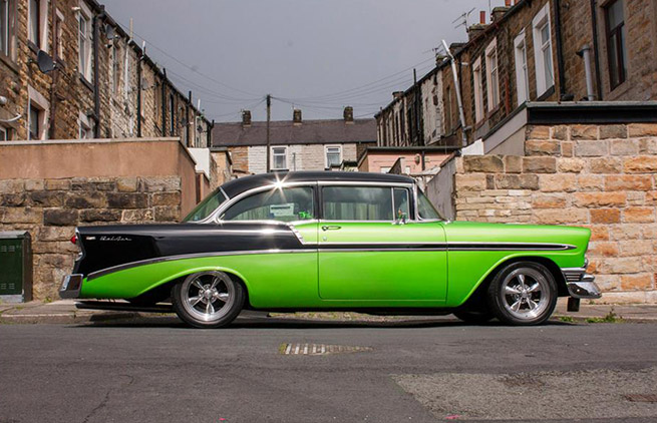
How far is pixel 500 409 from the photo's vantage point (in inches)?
165

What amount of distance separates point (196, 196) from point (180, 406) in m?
12.0

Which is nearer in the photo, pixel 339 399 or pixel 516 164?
pixel 339 399

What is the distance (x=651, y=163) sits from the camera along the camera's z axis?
1222cm

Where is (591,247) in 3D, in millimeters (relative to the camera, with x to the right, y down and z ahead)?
(3999, 542, 12031)

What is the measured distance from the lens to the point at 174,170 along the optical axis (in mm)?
12609

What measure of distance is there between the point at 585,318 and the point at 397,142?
38.2 metres

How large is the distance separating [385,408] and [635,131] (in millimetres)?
9496

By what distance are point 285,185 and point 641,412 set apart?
4648 mm

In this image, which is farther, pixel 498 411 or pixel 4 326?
pixel 4 326

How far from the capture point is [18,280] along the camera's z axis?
11.3 meters

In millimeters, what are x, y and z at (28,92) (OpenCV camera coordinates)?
(-6377, -2528, 16812)

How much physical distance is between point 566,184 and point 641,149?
130 cm

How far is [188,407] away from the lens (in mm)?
4129

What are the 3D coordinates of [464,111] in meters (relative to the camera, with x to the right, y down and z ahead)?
(5.28, -3.86, 30.59)

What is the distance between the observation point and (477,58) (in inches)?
1112

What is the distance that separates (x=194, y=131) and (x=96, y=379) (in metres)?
40.0

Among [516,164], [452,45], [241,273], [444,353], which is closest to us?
[444,353]

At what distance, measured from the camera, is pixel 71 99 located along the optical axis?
20250 mm

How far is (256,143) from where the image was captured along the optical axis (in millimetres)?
58406

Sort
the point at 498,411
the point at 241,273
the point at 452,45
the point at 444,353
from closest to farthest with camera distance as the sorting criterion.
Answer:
the point at 498,411 → the point at 444,353 → the point at 241,273 → the point at 452,45

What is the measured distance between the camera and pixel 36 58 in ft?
56.5

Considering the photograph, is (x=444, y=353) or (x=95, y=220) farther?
(x=95, y=220)
